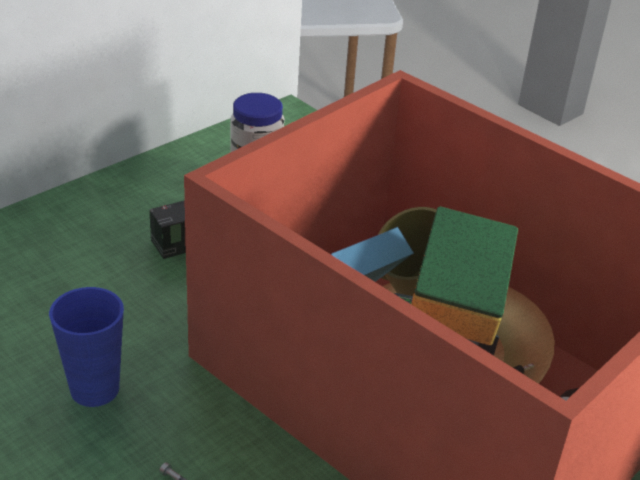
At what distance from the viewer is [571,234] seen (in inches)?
39.38

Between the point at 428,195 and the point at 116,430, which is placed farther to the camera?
the point at 428,195

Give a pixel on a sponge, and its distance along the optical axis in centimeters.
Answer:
(466,273), 85.4 centimeters

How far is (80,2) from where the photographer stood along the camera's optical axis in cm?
115.1

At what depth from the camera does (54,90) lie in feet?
3.890

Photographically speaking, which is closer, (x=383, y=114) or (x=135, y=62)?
(x=383, y=114)

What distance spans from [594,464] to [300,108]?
0.773m

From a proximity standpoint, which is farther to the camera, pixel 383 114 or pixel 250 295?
pixel 383 114

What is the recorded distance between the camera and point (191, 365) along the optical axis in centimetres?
102.6

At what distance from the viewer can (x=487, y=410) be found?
2.468 ft

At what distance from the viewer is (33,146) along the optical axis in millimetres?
1204

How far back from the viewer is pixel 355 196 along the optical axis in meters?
1.110

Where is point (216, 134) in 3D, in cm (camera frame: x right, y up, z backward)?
(-13.9, 14.2, -137.5)

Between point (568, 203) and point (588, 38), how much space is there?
2027 mm

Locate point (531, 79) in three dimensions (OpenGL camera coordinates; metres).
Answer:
(0.625, 0.475, -3.028)

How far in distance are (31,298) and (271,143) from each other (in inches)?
13.10

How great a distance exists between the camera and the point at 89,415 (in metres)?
0.965

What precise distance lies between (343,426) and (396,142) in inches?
13.94
